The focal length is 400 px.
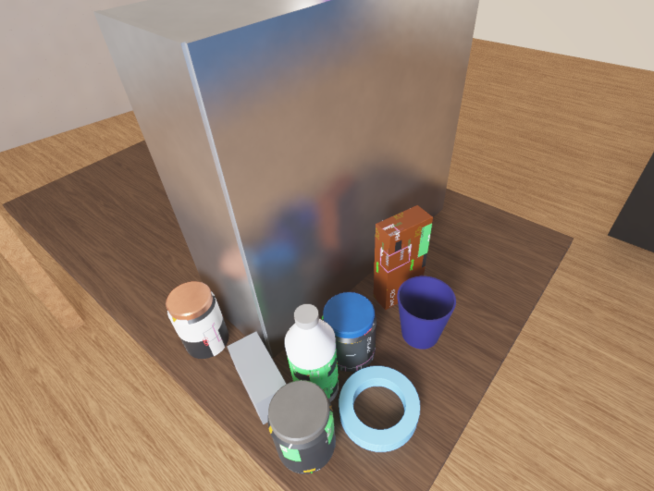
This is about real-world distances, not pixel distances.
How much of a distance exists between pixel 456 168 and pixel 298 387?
243.0cm

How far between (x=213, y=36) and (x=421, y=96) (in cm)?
38.4

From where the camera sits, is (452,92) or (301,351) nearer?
(301,351)

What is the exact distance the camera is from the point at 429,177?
0.796 m

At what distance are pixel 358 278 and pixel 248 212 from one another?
1.131 ft

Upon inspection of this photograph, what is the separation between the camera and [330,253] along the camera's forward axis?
652mm

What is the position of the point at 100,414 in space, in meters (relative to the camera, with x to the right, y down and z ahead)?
(-0.866, 0.649, 1.594)

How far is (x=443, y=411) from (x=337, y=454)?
0.166 metres

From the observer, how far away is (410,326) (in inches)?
24.60

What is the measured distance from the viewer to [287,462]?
1.722 ft

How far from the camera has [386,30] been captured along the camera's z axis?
503mm

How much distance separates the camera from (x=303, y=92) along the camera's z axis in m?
0.452

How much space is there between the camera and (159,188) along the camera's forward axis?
1.047 meters

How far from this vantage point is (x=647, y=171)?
183.3 centimetres

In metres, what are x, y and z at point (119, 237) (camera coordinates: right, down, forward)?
(-0.459, -0.019, 0.916)

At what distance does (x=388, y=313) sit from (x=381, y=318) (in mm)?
17

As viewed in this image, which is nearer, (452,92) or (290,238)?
(290,238)

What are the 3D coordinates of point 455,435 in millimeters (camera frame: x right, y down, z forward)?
(180, 266, 565)

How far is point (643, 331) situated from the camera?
1.700m

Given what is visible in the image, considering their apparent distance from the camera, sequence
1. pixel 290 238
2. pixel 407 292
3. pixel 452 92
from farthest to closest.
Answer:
1. pixel 452 92
2. pixel 407 292
3. pixel 290 238

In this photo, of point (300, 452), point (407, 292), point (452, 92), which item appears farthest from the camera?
point (452, 92)

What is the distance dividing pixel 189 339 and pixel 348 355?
0.810 ft

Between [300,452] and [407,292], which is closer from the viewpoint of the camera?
[300,452]
